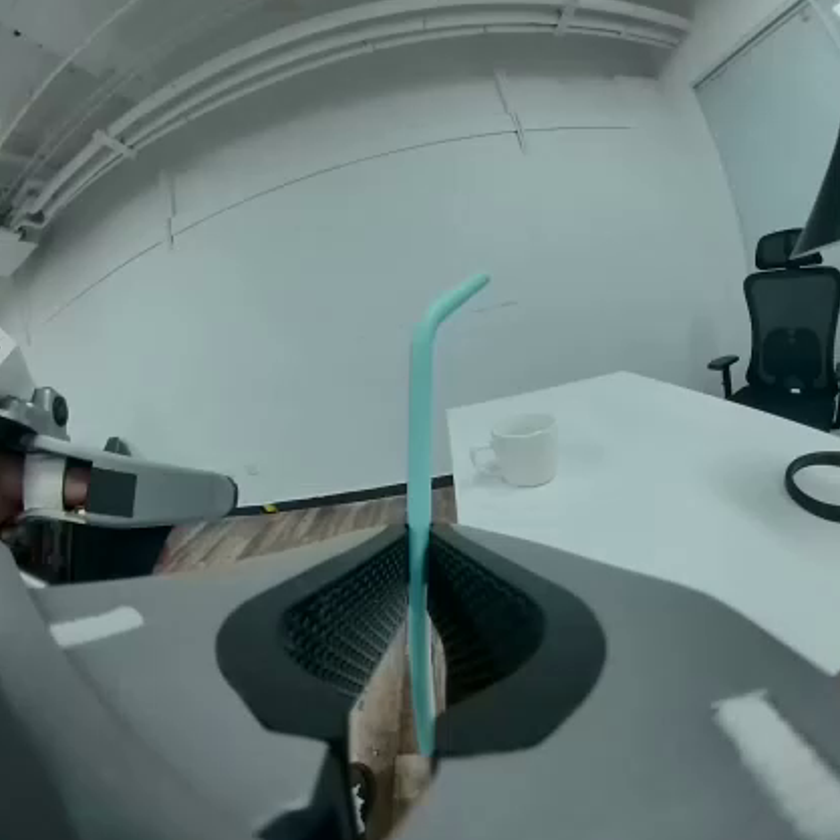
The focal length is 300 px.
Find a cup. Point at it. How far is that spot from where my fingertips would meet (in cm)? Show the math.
Where the fingertips would meet: pixel (409, 527), depth ≈ 10.7 cm
Cup: pixel (524, 450), depth ≈ 39.9 cm
Ahead = object depth - fingertip depth = 39.9 - 10.7 = 29.2 cm
Right of the fingertips ≈ 13.7 cm
Down from the fingertips ≈ 3.7 cm
Straight-line distance = sqrt(ahead^2 + right^2 + down^2) = sqrt(29.2^2 + 13.7^2 + 3.7^2) = 32.5 cm
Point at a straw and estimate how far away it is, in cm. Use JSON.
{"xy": [422, 496], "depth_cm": 10.7}
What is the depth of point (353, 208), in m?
1.590
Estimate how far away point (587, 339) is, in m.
1.678
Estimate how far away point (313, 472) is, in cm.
183.0
